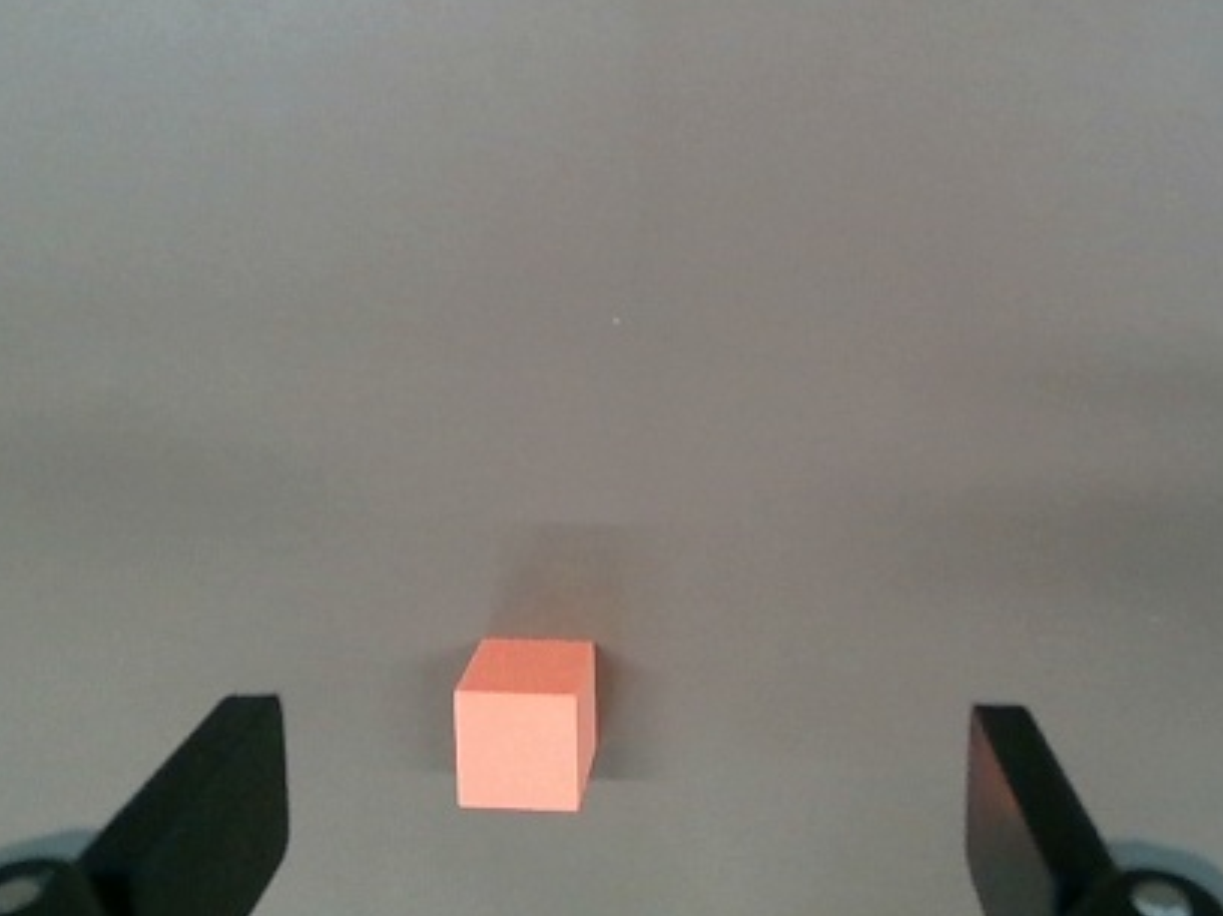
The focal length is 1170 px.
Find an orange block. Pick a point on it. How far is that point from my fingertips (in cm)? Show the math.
Where the fingertips would meet: at (637, 725), depth ≈ 16.4 cm
Orange block: at (530, 689), depth ≈ 57.4 cm
Ahead = object depth − fingertip depth = 57.4 − 16.4 = 41.0 cm
Right of the fingertips ≈ -8.0 cm
Down from the fingertips ≈ 13.2 cm
Distance = √(ahead² + right² + down²) = √(41.0² + (-8.0)² + 13.2²) = 43.8 cm
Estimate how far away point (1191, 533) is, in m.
0.596
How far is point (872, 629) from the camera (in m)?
0.613
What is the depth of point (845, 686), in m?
0.620
